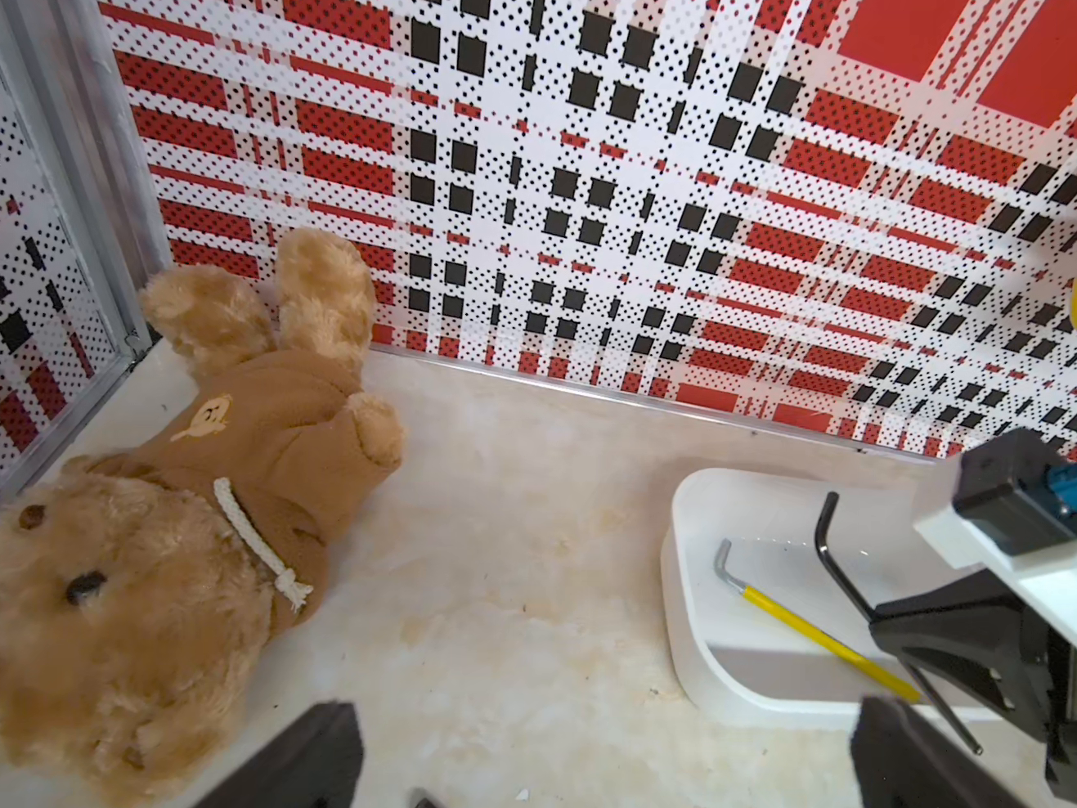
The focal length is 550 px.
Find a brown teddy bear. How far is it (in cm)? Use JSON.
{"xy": [157, 560], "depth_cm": 24.5}
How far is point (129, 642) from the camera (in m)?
0.229
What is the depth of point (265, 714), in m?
0.299
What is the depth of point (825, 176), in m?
0.447
